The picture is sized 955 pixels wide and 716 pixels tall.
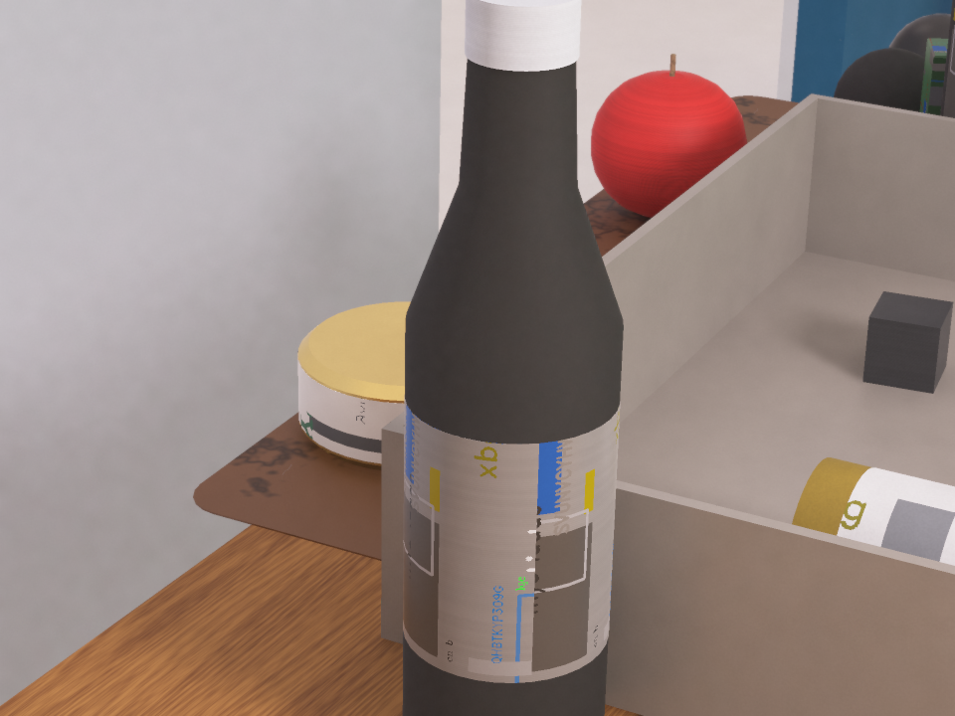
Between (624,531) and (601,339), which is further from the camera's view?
(624,531)

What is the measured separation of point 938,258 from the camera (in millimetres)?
1025

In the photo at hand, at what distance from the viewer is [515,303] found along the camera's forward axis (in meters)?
0.616

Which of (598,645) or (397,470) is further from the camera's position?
(397,470)

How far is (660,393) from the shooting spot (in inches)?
36.08

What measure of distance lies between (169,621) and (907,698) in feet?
0.792

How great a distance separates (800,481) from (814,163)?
0.751 ft

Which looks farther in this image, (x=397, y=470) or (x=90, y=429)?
(x=90, y=429)

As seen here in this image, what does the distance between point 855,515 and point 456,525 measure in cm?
15.3

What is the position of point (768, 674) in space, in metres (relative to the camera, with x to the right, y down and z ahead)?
(0.085, 0.093, 0.688)

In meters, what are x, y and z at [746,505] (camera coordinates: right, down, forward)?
(0.096, 0.052, 0.833)

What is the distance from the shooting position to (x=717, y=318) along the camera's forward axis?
0.967 metres

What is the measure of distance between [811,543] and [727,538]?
0.026 metres

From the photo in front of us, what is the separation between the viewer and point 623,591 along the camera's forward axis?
702mm

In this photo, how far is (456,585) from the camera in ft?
2.131

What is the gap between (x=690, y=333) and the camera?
0.942 metres

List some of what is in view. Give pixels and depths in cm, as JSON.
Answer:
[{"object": "cube", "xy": [907, 342], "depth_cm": 91.6}]

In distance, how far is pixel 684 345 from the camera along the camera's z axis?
36.94 inches
